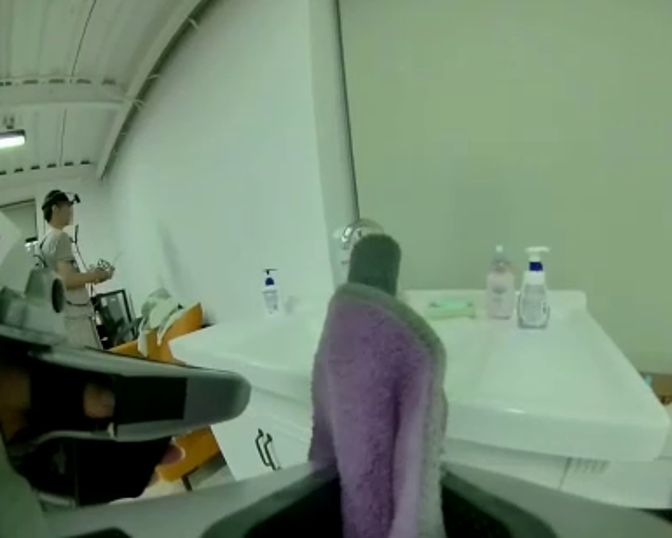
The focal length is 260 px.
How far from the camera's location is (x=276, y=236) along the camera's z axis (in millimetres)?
1104

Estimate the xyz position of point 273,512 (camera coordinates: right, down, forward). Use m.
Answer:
(-0.020, 0.064, 0.053)

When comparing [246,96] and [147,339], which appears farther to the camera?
[147,339]

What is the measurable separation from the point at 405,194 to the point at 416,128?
0.788 ft

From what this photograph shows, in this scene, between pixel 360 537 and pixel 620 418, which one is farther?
pixel 620 418

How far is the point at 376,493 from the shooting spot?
6.6 centimetres

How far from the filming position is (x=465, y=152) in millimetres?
793

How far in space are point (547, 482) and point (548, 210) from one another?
76.0 centimetres

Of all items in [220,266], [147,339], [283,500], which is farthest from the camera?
[147,339]

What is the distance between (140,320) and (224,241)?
1346 millimetres

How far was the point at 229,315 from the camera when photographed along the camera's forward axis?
143.9 centimetres

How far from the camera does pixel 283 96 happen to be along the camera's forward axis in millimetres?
1011

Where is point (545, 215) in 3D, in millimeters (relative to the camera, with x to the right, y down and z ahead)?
(622, -194, 662)

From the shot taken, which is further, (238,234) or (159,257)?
(159,257)

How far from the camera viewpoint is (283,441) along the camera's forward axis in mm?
492

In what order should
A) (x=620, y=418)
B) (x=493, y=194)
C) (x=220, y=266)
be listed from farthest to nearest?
(x=220, y=266), (x=493, y=194), (x=620, y=418)

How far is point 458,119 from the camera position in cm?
79.4

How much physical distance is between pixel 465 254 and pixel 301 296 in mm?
637

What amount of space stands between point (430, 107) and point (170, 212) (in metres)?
1.748

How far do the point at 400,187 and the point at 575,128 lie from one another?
60.5cm

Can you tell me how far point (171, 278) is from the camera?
6.304ft

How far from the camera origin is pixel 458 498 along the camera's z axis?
0.055 m

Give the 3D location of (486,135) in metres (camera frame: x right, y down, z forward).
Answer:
(0.456, -0.451, 0.746)
